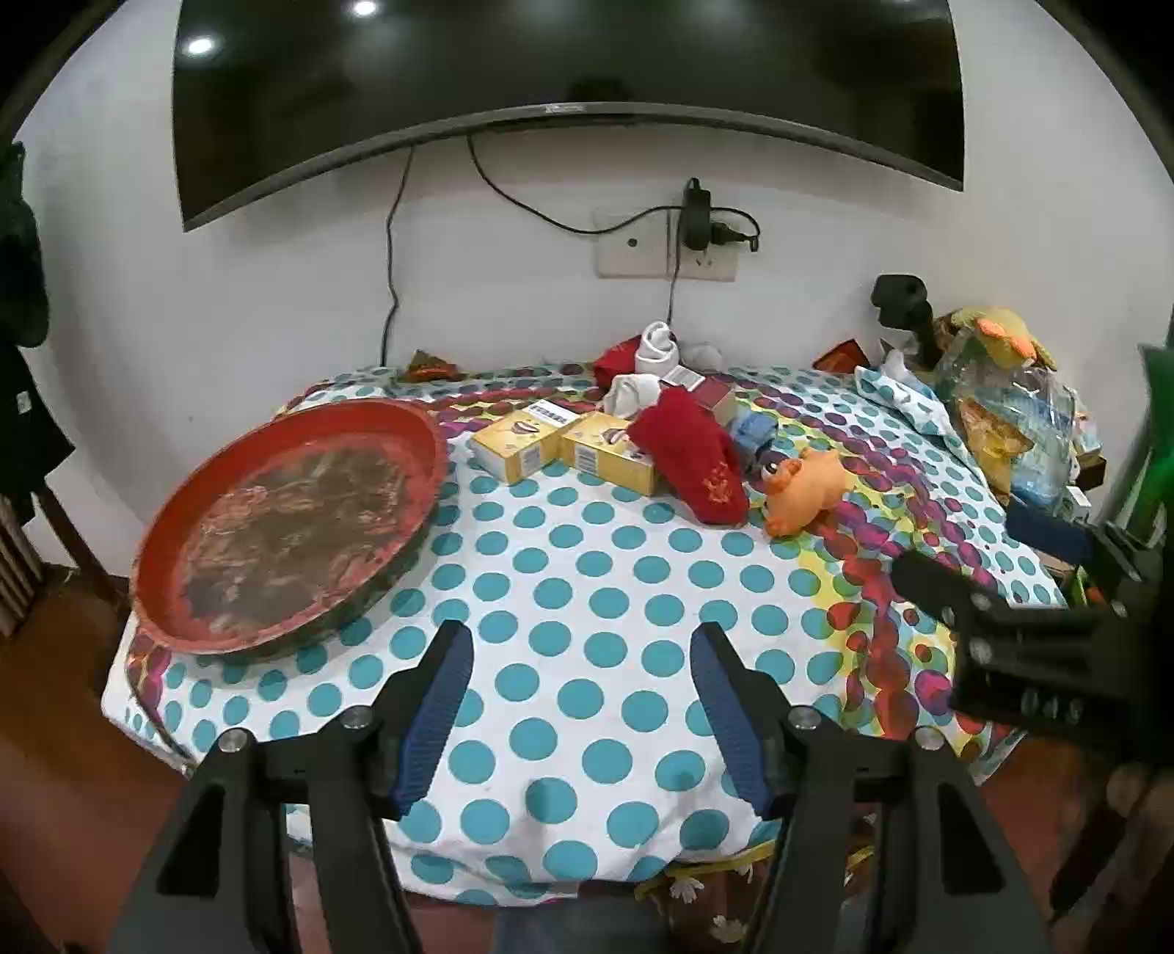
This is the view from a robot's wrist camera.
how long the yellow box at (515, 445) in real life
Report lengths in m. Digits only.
0.095
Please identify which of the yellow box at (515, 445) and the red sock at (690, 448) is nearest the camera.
red sock
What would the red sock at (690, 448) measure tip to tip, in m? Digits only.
0.106
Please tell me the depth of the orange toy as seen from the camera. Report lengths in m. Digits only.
0.292
